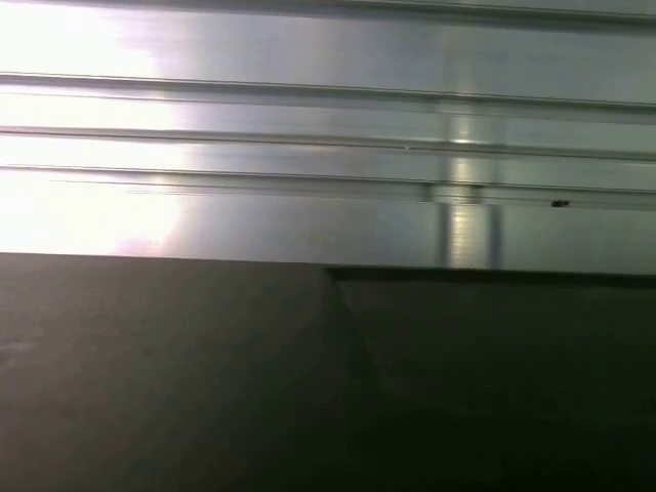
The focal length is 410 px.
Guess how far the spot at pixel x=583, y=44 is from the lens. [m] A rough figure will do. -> 0.18 m
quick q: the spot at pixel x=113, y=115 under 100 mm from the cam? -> no
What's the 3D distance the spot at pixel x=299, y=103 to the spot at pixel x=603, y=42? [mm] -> 142 mm
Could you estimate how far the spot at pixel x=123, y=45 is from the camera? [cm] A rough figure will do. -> 18 cm
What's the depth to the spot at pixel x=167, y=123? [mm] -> 184 mm
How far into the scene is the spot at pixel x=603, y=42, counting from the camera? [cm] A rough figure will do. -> 18 cm
